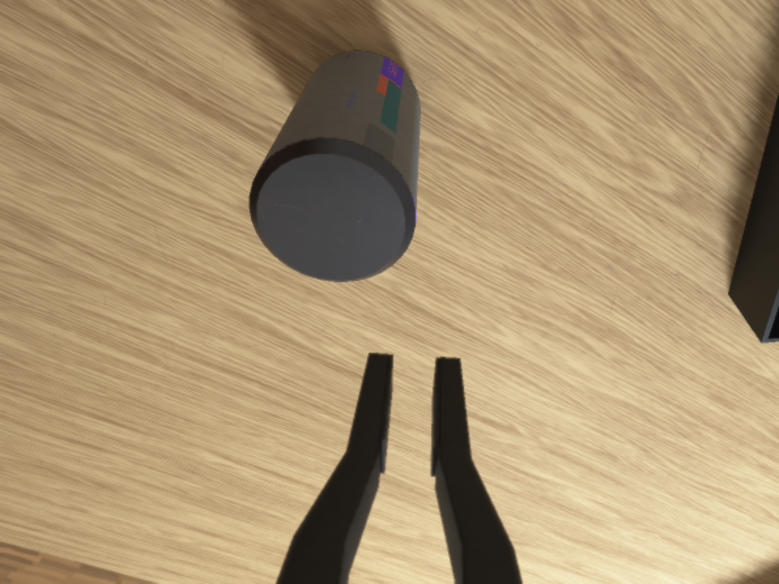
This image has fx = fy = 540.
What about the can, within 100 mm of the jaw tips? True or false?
True
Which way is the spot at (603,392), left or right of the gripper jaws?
right
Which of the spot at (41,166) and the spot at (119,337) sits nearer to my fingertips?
spot at (41,166)
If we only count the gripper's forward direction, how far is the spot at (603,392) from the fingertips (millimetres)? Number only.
188
